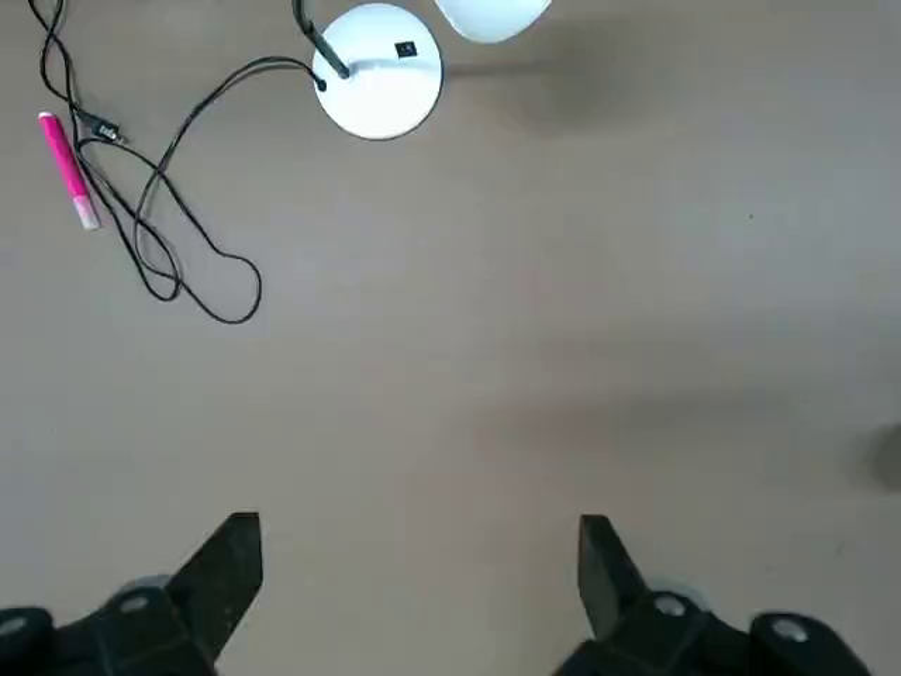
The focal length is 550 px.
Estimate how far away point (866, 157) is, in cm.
58.8
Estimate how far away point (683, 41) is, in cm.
58.2
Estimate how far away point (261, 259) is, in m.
0.619
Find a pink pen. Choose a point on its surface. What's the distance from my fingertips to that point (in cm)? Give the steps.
Where the fingertips would meet: at (424, 523), depth ≈ 15.6 cm
Pink pen: at (68, 169), depth ≈ 60.7 cm
Ahead = object depth − fingertip depth = 60.7 − 15.6 = 45.1 cm
Right of the fingertips ≈ -42.4 cm
Down from the fingertips ≈ -24.8 cm
Distance = √(ahead² + right² + down²) = √(45.1² + (-42.4)² + (-24.8)²) = 66.7 cm
